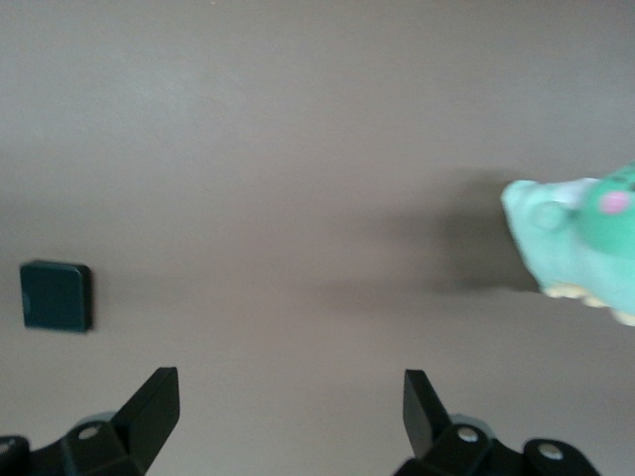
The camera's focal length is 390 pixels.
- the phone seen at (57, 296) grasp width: 0.079 m.
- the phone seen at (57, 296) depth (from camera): 0.443 m.
